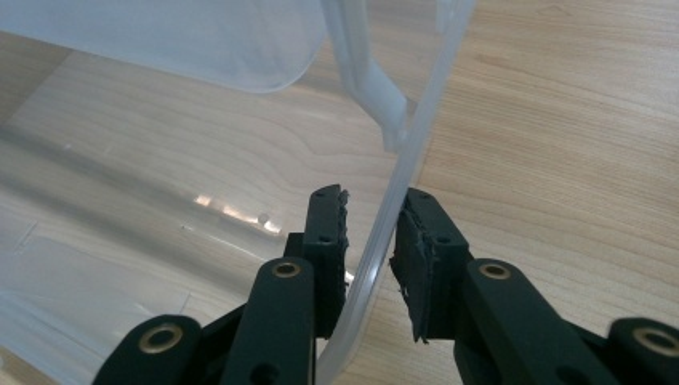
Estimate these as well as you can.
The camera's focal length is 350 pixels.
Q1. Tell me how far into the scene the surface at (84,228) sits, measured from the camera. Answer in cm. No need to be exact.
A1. Estimated at 21 centimeters.

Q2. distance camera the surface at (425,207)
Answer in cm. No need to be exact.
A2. 9 centimeters, roughly.

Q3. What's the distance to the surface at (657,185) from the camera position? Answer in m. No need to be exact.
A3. That's 0.18 meters.

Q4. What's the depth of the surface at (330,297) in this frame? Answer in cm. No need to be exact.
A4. Looks like 8 centimeters.

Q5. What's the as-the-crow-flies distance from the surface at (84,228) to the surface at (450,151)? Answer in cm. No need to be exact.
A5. The distance is about 23 centimeters.

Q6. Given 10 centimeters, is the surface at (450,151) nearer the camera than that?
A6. No

